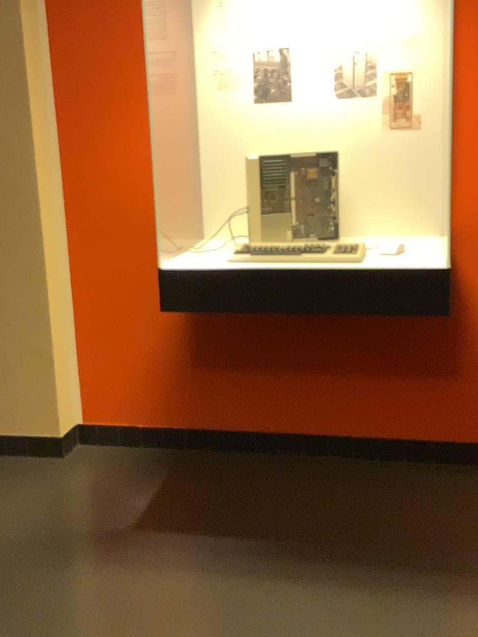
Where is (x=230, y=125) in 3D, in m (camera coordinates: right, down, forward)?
(-0.03, -0.74, 3.00)

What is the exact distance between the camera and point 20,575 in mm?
2518

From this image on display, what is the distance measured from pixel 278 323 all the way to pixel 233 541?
88 centimetres

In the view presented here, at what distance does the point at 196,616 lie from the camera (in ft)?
7.53

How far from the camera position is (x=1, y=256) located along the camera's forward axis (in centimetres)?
323

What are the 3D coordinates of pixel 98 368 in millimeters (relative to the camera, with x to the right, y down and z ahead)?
(-598, 215, 3417)

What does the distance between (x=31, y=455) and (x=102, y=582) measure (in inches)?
42.3

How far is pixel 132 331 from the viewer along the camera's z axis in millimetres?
3344

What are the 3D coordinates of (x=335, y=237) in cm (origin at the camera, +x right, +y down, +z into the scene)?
(30, -26, 253)

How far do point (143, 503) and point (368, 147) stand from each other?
1.50 m

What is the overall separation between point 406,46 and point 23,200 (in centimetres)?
164

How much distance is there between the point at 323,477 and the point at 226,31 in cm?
172

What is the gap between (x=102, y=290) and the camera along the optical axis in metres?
3.32

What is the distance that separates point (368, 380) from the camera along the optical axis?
319 cm

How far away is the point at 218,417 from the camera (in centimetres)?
337

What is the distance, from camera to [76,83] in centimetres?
313

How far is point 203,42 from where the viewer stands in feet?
9.70

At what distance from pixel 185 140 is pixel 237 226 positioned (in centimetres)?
40
